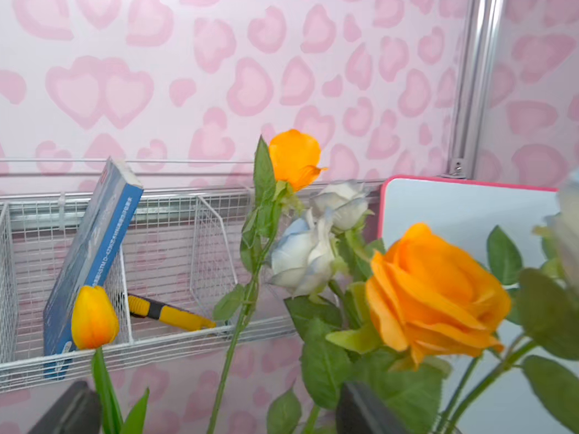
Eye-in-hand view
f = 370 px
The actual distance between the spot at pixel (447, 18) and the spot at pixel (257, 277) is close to 542mm.
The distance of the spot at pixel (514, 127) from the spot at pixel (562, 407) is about 557mm.
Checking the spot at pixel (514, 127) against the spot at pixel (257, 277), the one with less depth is the spot at pixel (257, 277).
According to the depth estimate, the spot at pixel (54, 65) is 351mm from the camera.
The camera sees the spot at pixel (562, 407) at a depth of 214mm.
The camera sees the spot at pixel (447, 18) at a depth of 640mm.
